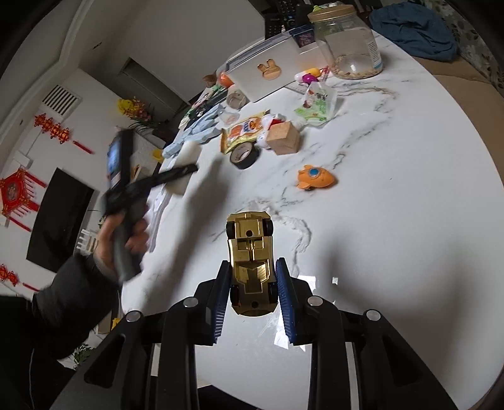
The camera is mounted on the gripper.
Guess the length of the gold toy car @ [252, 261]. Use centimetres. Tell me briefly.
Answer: Taking its longest dimension, the gold toy car @ [252, 261] measures about 6.2 centimetres.
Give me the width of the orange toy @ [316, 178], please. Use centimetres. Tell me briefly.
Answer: To fit around the orange toy @ [316, 178], the fingers should spread 2.5 centimetres.
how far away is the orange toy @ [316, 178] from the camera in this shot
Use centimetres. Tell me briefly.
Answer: From where the picture was taken, the orange toy @ [316, 178] is about 20.4 centimetres away.
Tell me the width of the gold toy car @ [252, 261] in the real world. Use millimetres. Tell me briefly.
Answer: The gold toy car @ [252, 261] is roughly 24 millimetres across.
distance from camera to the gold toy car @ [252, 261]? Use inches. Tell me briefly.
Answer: The distance between the lens and the gold toy car @ [252, 261] is 4.1 inches.
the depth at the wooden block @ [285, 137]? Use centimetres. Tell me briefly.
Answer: The range from the camera to the wooden block @ [285, 137] is 23.9 centimetres.
